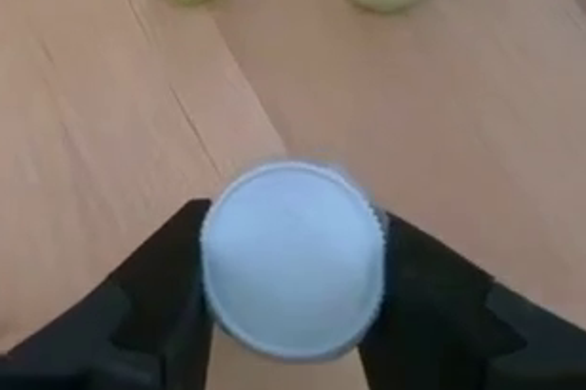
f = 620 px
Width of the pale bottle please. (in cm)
2.5 cm
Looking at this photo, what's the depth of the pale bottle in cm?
8.4 cm
